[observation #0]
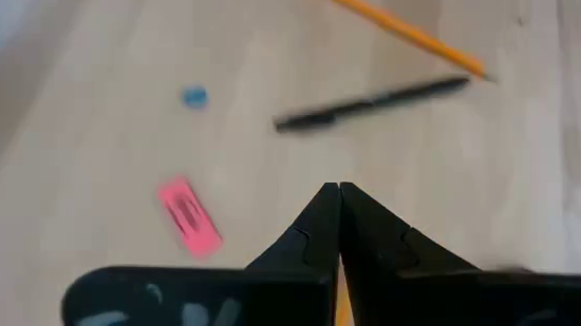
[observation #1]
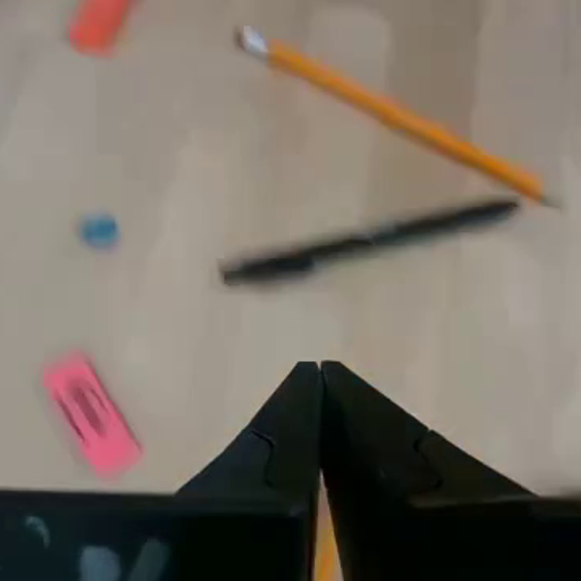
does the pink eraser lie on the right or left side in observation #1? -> left
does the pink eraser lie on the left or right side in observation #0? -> left
